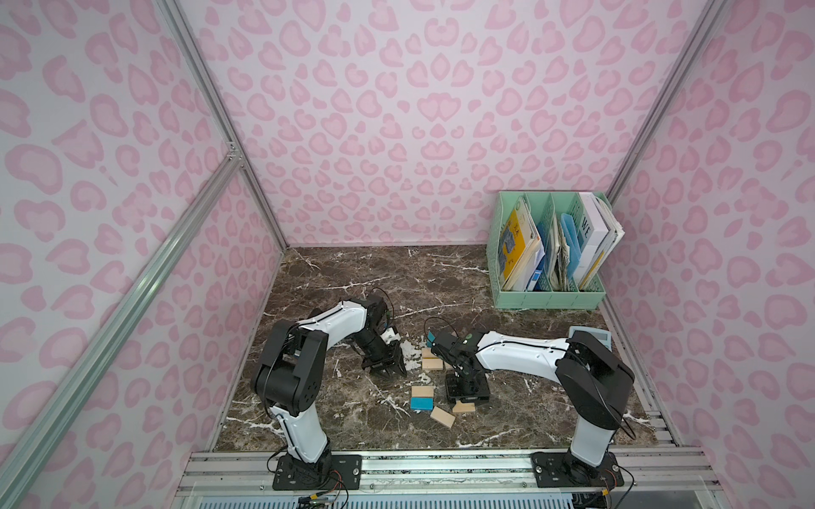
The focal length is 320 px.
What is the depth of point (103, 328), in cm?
55.7
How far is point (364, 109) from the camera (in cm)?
89.8
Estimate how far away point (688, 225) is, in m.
0.818
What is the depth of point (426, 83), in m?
0.852
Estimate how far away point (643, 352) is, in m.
0.983
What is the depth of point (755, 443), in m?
0.659
